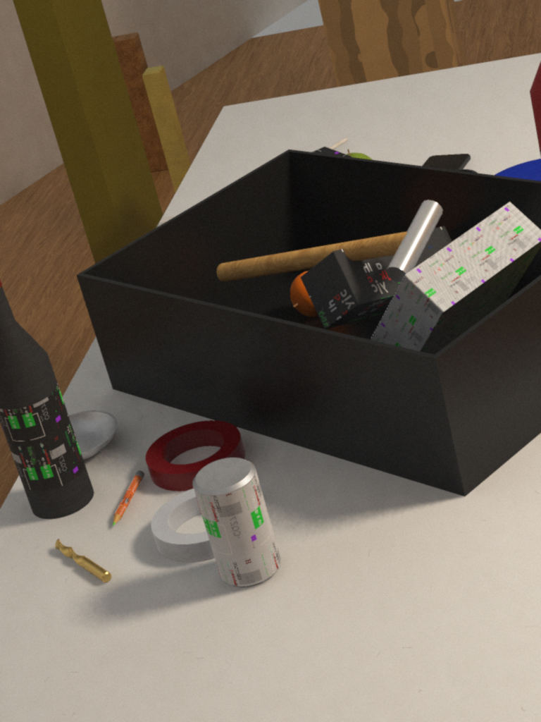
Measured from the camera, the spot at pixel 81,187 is 3.39 m away.
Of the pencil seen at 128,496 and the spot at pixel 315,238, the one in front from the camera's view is the pencil seen at 128,496.
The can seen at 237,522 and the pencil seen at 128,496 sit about 0.27 m from each other.
